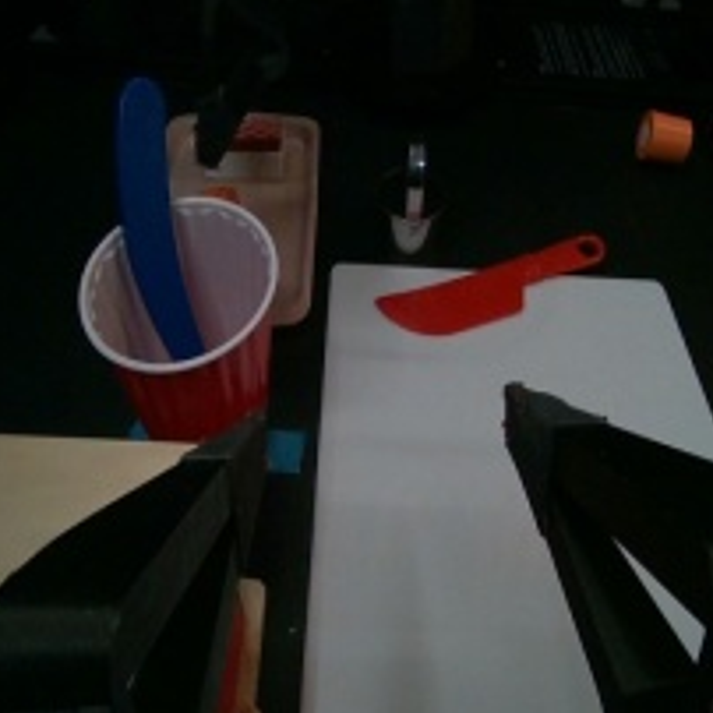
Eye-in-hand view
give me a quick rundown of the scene A dark work surface seen between two black gripper fingers, in dim light. A white board with a red knife across its far edge is on the right, and a red cup holding a blue utensil is on the left. A tan tray sits behind the cup, and a small orange cylinder is at the far right.
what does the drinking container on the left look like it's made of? Plastic
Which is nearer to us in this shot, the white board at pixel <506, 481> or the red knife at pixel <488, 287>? white board
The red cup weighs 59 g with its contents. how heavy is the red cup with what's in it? 59 g
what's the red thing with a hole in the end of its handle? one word Knife
